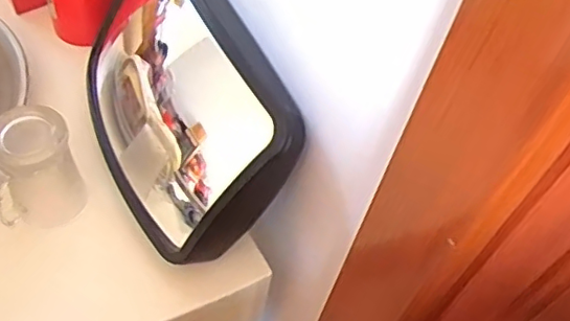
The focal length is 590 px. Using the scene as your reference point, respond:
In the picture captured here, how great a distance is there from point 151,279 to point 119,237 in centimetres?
5.0

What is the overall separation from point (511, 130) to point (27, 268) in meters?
0.412

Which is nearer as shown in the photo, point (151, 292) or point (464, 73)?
point (464, 73)

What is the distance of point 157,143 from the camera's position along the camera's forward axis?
0.531 m

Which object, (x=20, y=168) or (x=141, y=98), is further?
(x=141, y=98)

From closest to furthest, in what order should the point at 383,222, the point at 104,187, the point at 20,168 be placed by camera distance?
the point at 383,222, the point at 20,168, the point at 104,187

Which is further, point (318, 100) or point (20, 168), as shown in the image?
point (318, 100)

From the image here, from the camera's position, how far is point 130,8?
1.856ft

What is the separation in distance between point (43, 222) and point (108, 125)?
0.369 feet

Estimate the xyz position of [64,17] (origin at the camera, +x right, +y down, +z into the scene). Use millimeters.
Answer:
(-249, -162, 649)

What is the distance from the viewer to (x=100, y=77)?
0.589 metres

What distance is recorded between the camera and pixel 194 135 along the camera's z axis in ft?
1.980

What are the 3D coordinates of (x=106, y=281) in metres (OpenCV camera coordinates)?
(-0.153, 0.103, 0.482)

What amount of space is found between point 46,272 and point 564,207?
15.50 inches

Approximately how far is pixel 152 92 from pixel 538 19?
1.359 ft

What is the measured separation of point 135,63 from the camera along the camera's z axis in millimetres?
568

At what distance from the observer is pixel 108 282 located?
481mm

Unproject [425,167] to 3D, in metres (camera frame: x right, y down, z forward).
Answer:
(0.064, 0.004, 0.302)

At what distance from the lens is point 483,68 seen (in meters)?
0.246

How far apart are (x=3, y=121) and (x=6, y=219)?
0.083 metres

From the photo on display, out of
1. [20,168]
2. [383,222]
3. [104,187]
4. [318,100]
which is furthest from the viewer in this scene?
[318,100]

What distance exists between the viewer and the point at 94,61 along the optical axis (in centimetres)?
59.6

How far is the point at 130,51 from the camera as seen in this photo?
0.571 metres
